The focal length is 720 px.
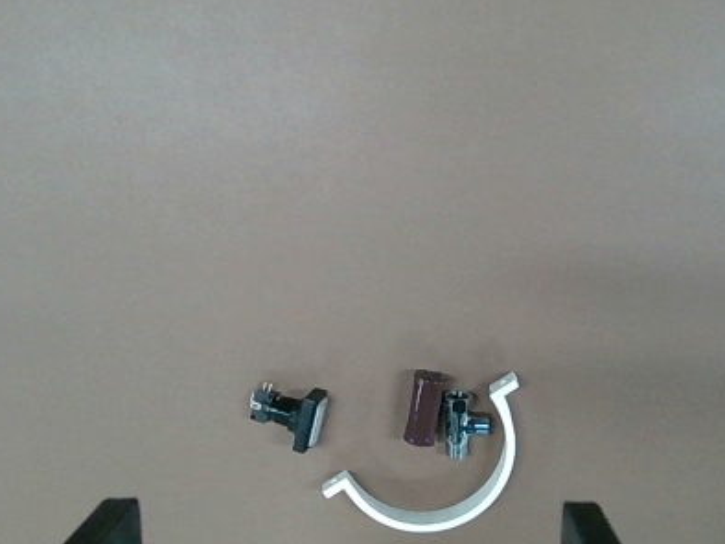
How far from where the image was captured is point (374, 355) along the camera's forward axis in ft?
2.06

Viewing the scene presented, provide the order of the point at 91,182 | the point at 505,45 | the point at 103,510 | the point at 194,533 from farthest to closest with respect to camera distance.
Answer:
the point at 194,533 → the point at 91,182 → the point at 505,45 → the point at 103,510

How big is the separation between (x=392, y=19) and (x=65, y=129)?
29.3 centimetres

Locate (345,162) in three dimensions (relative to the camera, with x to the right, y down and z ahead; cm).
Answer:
(-1.4, -9.2, 60.5)

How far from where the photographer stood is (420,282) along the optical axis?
0.62m

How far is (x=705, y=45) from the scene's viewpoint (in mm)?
569

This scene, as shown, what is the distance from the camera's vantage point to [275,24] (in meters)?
0.59

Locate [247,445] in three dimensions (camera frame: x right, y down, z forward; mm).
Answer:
(-103, 157, 651)

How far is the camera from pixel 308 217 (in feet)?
2.02

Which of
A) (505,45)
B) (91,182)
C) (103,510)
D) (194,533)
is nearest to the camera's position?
(103,510)

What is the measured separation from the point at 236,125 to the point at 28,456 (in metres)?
0.36

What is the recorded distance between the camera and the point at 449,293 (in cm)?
61.6

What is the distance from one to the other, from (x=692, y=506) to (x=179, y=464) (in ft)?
1.54

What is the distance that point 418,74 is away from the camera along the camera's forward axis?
0.59m

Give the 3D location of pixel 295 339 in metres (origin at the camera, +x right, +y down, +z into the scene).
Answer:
(-0.058, 0.059, 0.632)

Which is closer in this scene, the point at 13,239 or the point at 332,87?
the point at 332,87

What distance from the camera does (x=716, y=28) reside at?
1.857 ft

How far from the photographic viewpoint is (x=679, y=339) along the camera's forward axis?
1.991ft

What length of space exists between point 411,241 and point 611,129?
0.19 metres

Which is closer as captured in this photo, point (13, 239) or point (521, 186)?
point (521, 186)

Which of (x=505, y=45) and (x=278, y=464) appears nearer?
(x=505, y=45)

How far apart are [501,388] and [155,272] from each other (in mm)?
316

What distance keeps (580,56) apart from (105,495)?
574 mm
